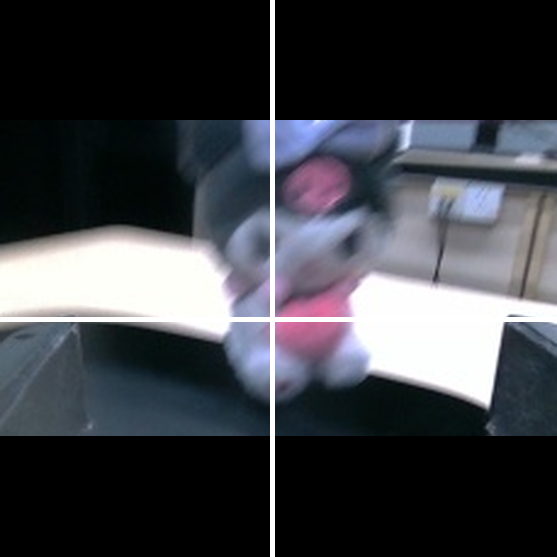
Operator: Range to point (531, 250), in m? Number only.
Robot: 1.35
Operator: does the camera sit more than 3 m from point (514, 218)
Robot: no
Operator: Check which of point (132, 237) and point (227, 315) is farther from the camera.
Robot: point (132, 237)
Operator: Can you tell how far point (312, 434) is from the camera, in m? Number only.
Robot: 0.24
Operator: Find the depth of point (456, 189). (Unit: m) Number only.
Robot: 1.39
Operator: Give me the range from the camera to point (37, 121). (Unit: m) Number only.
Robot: 1.33
